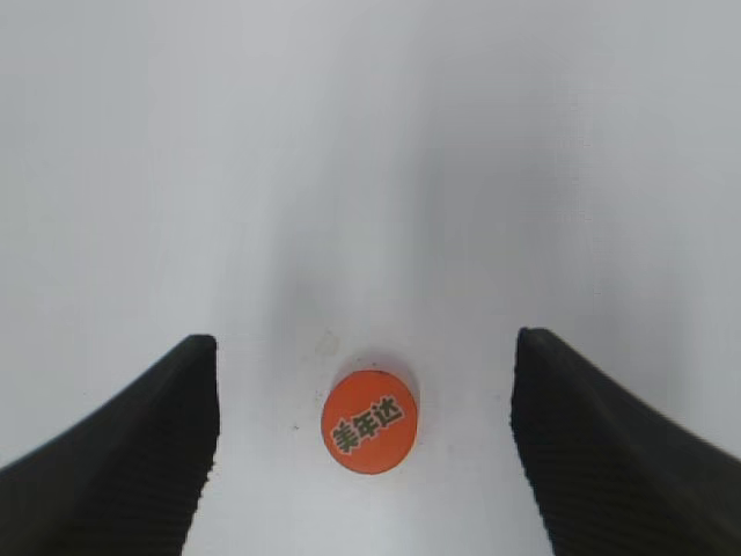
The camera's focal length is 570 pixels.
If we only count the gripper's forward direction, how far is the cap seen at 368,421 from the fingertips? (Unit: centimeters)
2.6 cm
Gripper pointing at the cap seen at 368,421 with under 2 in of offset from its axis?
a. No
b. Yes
b. Yes
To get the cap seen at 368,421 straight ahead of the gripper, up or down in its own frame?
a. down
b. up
a. down
